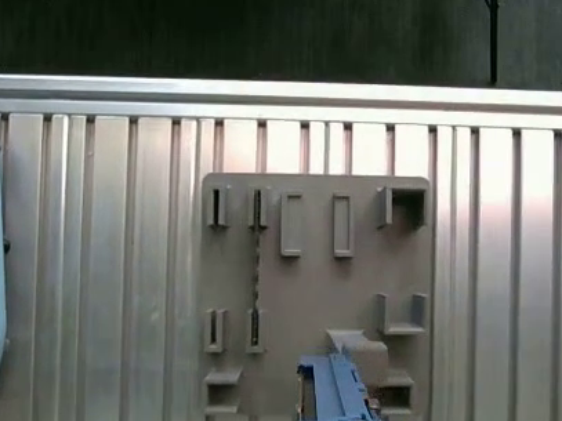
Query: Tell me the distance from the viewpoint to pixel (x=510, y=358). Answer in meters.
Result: 0.487
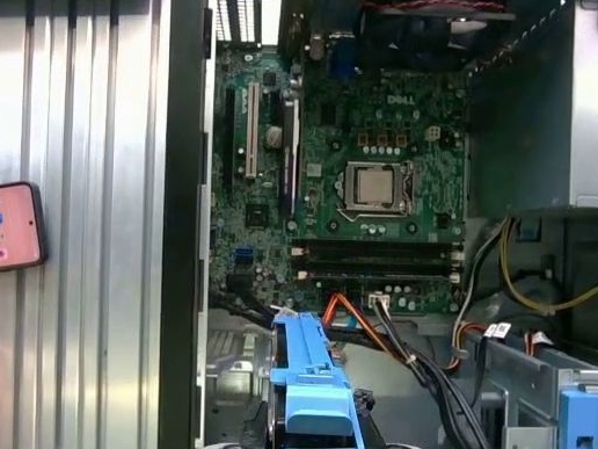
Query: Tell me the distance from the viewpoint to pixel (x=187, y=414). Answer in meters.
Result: 0.262
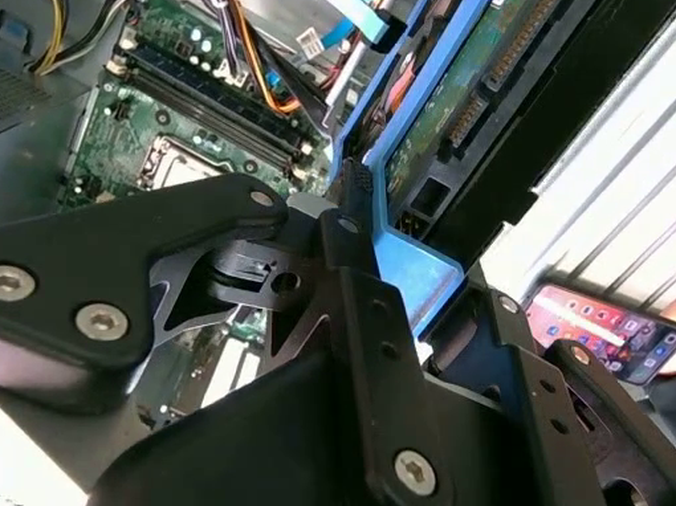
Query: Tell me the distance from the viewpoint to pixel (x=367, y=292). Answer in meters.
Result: 0.092
